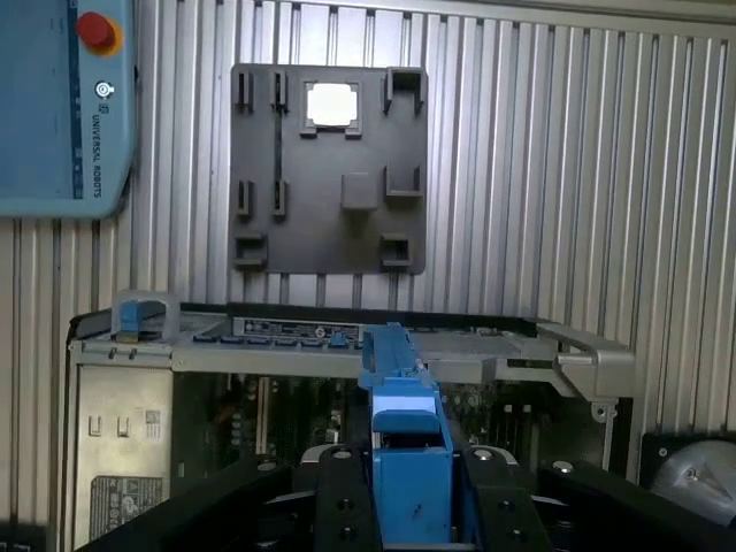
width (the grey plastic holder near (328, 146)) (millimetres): 200
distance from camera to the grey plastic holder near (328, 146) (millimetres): 473
